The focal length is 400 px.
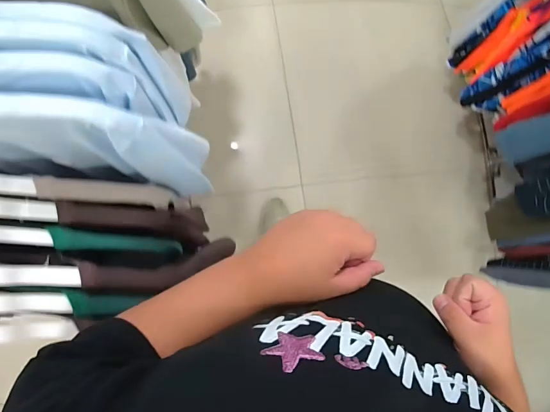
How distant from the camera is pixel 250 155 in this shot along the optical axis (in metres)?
1.548

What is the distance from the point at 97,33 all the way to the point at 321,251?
307 millimetres

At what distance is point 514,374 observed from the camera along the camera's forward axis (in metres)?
0.338

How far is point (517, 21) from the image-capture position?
0.920 meters

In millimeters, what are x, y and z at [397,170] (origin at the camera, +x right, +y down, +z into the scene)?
(497, -151, 1559)

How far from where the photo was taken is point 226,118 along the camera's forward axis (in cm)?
158.1

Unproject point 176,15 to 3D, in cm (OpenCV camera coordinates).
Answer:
(-14.0, -28.0, 51.7)

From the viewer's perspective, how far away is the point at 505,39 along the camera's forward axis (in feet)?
3.354

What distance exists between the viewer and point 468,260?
1514 millimetres

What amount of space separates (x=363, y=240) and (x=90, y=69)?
1.012 ft

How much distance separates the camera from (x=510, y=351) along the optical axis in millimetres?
340

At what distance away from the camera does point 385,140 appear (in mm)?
1543

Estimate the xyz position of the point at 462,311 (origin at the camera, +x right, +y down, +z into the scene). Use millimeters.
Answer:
(186, 100, 350)

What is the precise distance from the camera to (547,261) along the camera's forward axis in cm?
86.9
